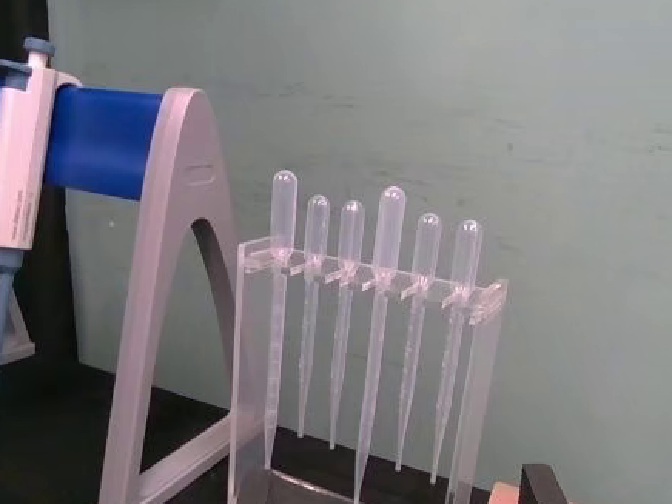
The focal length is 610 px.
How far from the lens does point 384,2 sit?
27.95 inches

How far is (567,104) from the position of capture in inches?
25.24

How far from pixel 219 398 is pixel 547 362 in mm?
511

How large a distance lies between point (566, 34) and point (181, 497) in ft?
1.86

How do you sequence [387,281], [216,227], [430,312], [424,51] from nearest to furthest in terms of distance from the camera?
[387,281] < [216,227] < [424,51] < [430,312]

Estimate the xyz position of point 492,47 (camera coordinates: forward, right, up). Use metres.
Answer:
(0.665, 0.169, 0.221)

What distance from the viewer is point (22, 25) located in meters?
0.85

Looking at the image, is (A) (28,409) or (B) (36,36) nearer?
(A) (28,409)

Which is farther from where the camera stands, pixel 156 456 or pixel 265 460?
pixel 156 456

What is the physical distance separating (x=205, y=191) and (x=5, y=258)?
14.2 centimetres

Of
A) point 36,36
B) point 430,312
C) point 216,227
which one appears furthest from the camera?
point 36,36

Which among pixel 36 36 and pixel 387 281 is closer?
pixel 387 281

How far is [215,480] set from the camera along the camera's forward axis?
1.474ft

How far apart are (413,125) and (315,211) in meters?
0.40

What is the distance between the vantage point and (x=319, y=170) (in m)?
0.79

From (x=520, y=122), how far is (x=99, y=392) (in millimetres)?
515

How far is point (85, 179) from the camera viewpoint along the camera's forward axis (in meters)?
0.41

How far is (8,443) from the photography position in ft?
1.58

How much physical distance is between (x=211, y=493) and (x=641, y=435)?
0.50 m

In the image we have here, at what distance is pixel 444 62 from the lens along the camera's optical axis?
0.69 m

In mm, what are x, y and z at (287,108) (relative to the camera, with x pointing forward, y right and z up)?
(793, -62, 183)

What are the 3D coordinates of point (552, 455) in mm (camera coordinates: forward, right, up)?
(722, 266, -250)

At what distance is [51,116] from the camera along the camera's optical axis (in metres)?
0.42
